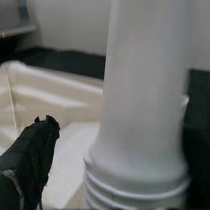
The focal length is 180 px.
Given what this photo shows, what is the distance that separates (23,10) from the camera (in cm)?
79.0

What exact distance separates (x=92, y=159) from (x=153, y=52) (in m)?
0.049

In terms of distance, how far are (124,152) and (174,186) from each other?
2.3 cm

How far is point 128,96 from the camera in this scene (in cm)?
6.6

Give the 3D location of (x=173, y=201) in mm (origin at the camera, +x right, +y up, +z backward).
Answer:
(25, -35, -65)

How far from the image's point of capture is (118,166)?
0.221 feet

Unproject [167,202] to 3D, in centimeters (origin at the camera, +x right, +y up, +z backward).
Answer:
(2.2, -3.5, -6.4)

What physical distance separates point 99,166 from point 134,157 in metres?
0.015

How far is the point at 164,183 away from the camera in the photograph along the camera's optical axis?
65 millimetres

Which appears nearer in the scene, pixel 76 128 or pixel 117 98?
pixel 117 98

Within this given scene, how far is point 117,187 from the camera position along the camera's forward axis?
0.065 metres

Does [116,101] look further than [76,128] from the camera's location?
No

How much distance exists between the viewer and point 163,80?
0.208 ft

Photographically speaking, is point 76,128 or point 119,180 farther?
point 76,128

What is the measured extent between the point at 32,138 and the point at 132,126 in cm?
4.1

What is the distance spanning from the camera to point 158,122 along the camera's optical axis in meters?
0.067

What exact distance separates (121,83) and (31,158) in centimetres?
4.4

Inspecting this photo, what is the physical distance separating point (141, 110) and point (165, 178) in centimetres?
2.7

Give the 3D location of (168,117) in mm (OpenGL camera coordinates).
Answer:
(24, -5, -67)

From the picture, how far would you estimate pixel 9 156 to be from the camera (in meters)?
0.063

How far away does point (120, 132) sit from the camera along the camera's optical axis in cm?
6.9
